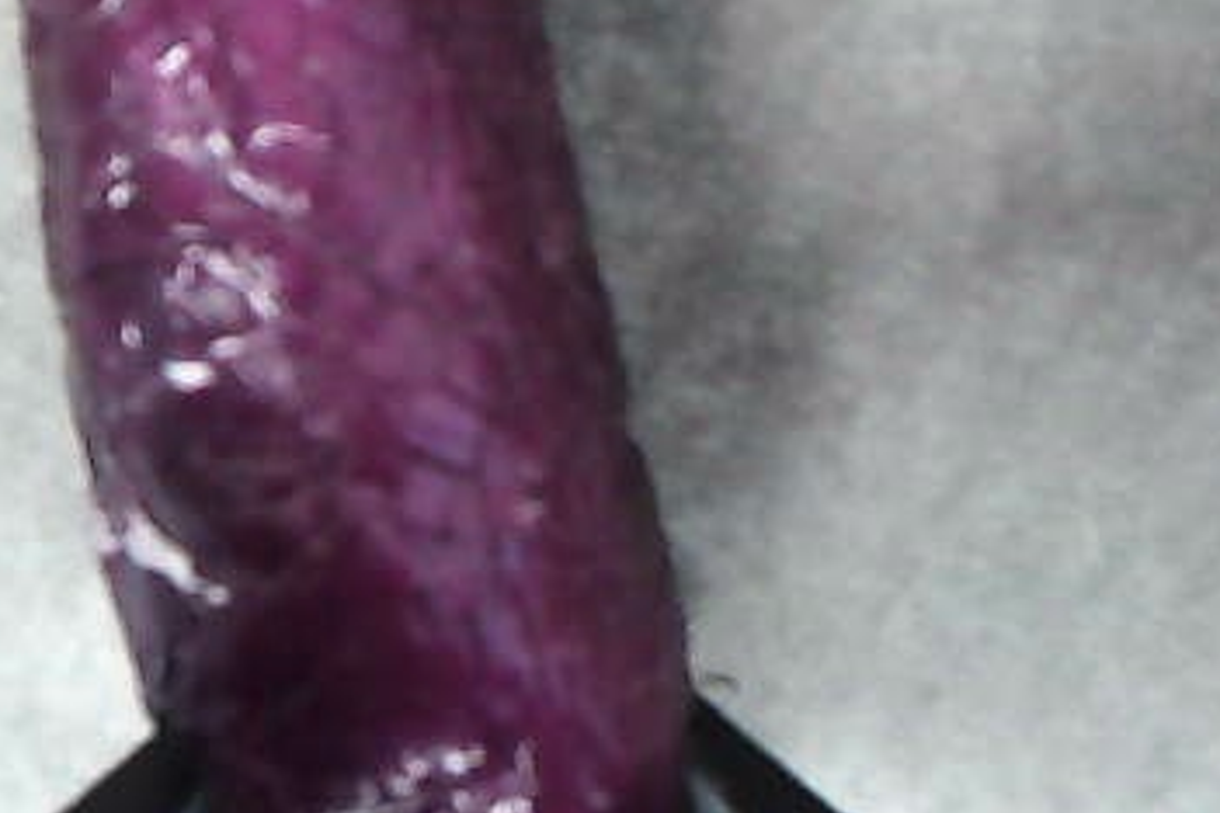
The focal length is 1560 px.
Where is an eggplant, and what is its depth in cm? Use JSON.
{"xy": [387, 561], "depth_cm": 9.6}
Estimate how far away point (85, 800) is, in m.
0.106
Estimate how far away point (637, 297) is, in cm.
13.0
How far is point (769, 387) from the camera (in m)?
0.131
